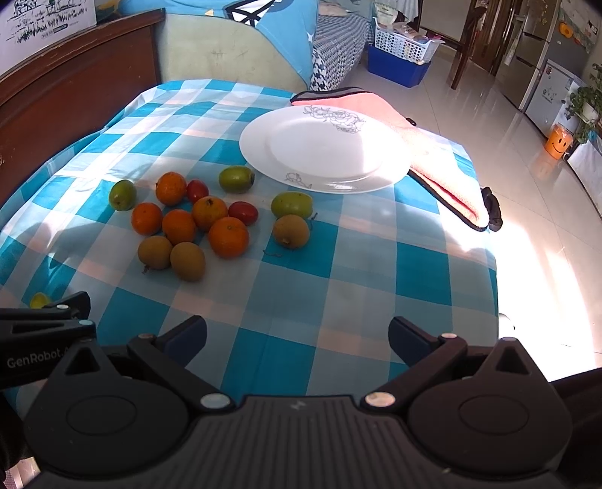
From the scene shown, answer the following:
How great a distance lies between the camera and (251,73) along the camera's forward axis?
441 millimetres

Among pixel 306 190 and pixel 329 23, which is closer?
pixel 306 190

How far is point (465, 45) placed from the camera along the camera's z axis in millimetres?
1438

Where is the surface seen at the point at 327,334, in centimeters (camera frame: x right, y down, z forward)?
(2.2, 5.9, 19.6)

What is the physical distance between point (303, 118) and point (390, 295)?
0.27 m

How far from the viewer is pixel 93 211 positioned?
245mm

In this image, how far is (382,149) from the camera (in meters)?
0.32

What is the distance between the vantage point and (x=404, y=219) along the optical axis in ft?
0.89

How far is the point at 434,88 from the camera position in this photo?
1.58 metres

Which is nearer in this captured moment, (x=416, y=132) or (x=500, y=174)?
(x=416, y=132)

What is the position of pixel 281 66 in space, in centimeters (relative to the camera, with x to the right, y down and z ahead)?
(-2.6, -33.3, 41.9)

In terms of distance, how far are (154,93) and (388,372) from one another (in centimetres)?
59.1

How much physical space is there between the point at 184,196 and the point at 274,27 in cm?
35.2

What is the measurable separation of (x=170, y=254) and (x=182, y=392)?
167 mm

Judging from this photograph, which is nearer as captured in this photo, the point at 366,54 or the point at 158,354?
the point at 158,354

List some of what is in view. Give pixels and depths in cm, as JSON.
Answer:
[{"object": "white plate", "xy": [323, 150], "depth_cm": 32.0}, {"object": "checked counter", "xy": [338, 271], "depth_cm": 22.8}, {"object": "pink towel", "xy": [432, 158], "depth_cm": 30.1}]

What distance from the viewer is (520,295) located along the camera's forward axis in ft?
2.06

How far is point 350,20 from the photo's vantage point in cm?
111.7
